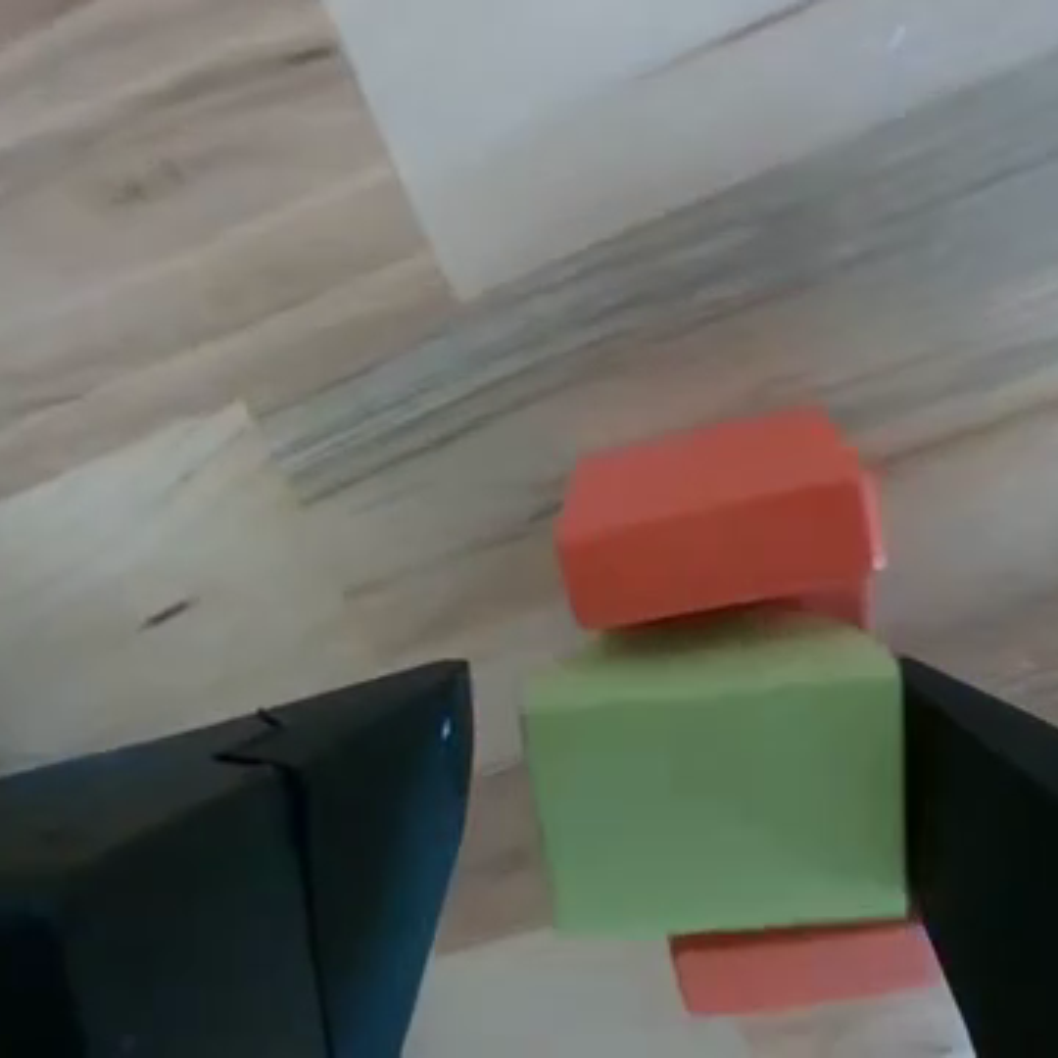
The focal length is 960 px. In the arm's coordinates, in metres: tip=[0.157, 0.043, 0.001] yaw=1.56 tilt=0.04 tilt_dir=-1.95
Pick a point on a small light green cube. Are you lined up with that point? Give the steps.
Small light green cube: pixel (715, 771)
Where the gripper would land: (673, 705)
Offset right in the picture ~ 0.003 m
Offset up in the picture ~ 0.003 m
Picture right, in the arm's axes = (cos(yaw), sin(yaw)) = (cos(1.56), sin(1.56)) = (0.011, 1.000)
Picture up, in the arm's axes = (-sin(yaw), cos(yaw)) = (-1.000, 0.011)
Move = offset right * picture right + offset up * picture up = 0.003 * (0.011, 1.000) + 0.003 * (-1.000, 0.011) = (-0.003, 0.003) m
New position = tip + move = (0.157, 0.043) + (-0.003, 0.003) = (0.154, 0.046) m
Distance to move = sqrt((-0.003)**2 + 0.003**2) = 0.004 m
Lined up (within 0.02 m)? 0.004 < 0.02, so yes
